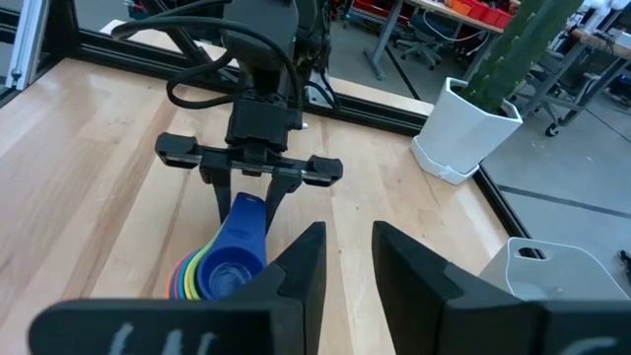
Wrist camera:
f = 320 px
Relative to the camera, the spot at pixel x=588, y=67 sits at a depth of 309.0 centimeters.
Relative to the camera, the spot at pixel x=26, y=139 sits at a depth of 35.5 centimeters.
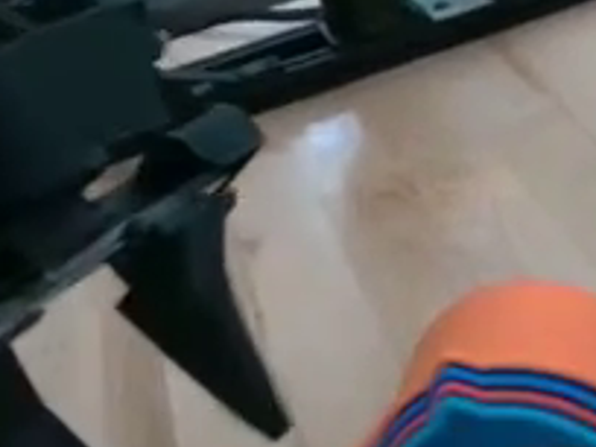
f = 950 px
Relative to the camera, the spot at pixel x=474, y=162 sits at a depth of 48.2 centimeters.
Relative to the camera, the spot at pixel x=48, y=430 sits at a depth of 25.8 centimeters.
